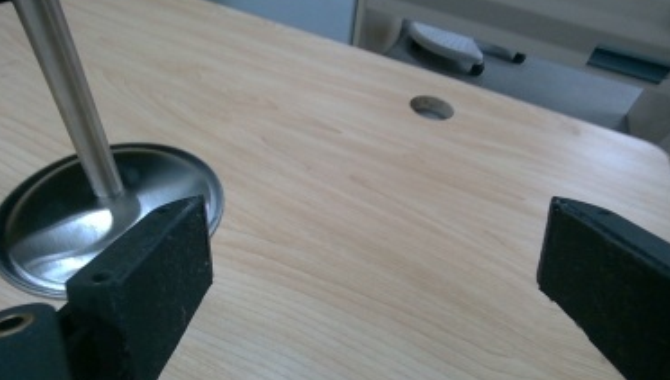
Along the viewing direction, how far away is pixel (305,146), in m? Around 0.360 m
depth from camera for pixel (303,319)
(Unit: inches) Around 9.4 in
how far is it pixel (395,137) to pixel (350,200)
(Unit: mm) Around 104 mm
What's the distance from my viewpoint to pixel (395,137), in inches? Around 15.2 in
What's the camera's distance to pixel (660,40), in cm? Around 115.7 cm
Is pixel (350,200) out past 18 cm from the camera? Yes
